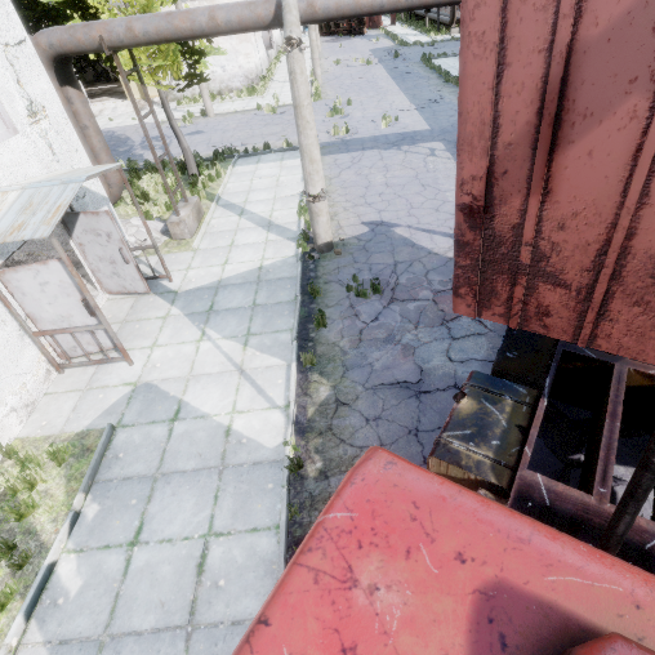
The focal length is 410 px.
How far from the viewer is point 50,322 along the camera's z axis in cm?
827

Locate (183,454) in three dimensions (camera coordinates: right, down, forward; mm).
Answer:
(-2244, 1987, 6761)

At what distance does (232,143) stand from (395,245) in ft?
41.6

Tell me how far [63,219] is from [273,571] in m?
8.42

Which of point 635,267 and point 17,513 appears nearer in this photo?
point 635,267

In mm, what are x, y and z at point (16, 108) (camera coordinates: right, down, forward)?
(-6051, -4294, 8261)

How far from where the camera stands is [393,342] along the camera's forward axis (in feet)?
26.1

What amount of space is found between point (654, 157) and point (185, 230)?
39.6 ft

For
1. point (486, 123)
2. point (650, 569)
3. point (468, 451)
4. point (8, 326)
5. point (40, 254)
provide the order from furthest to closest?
point (40, 254) > point (8, 326) > point (468, 451) > point (650, 569) > point (486, 123)

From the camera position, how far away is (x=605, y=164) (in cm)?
214

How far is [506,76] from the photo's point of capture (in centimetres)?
213

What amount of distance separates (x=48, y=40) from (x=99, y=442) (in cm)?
900

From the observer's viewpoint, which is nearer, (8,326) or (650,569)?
(650,569)

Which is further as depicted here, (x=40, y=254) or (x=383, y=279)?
(x=40, y=254)

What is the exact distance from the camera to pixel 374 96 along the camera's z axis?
77.6ft

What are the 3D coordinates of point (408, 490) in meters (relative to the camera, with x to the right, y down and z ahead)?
(0.37, 0.73, 1.87)

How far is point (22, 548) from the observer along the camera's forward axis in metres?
6.02

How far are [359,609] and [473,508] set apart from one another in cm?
62

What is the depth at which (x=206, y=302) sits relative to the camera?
32.4ft

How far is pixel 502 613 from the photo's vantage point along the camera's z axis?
1454mm

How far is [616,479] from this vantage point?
17.7 ft

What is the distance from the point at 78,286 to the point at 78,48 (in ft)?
19.4

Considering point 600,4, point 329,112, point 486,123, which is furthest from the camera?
point 329,112
